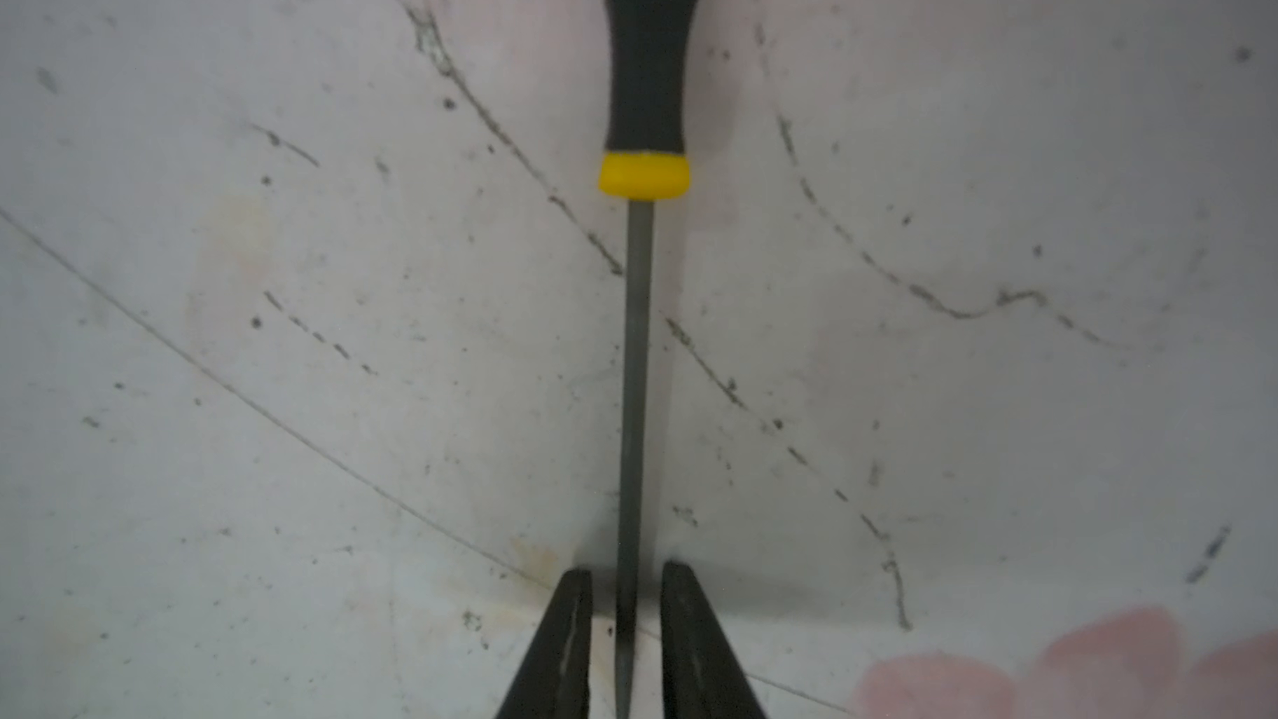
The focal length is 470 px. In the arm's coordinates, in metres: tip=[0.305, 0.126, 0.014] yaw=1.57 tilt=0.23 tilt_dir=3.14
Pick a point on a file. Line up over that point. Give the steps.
File: pixel (640, 352)
Spot straight below the gripper: (623, 595)
Gap right in the image ≈ 0.002 m
Gap up in the image ≈ 0.048 m
Image right, in the arm's axes = (cos(yaw), sin(yaw)) = (cos(1.57), sin(1.57)) = (0.001, 1.000)
Image up, in the arm's axes = (-sin(yaw), cos(yaw)) = (-1.000, 0.001)
Move = gap right × image right + gap up × image up = 0.002 × (0.001, 1.000) + 0.048 × (-1.000, 0.001) = (-0.048, 0.002) m
Goal = tip + move = (0.305, 0.126) + (-0.048, 0.002) = (0.257, 0.128) m
Distance to move = √((-0.048)² + 0.002²) = 0.048 m
Lined up before moving (within 0.02 m)? 0.048 ≥ 0.02, so no
